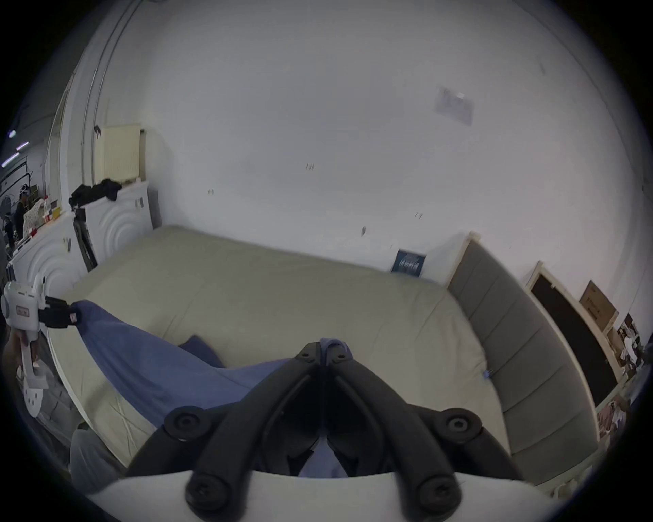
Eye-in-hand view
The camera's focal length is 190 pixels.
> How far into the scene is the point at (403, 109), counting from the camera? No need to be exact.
About 27 inches.
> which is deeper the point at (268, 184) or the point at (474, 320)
The point at (268, 184).
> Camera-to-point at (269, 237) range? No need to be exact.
44 inches from the camera.
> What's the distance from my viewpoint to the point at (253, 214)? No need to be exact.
The depth is 42 inches.
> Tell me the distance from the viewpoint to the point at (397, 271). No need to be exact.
About 43 inches.
